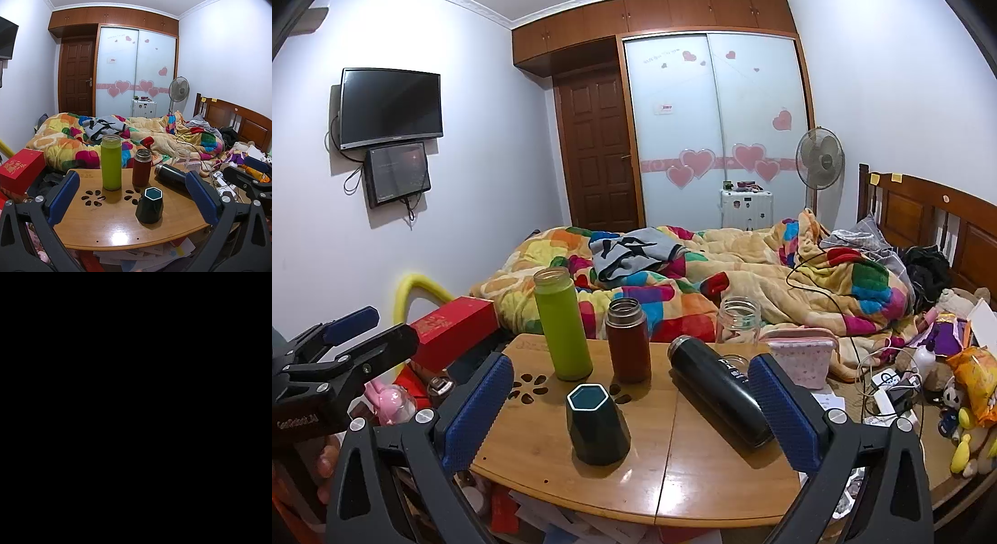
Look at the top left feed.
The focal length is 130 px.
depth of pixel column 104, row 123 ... 100cm.
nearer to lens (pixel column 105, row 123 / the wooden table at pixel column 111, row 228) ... The wooden table at pixel column 111, row 228.
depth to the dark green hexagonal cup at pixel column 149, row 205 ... 27cm.
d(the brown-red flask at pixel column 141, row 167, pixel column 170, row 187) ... 14cm.
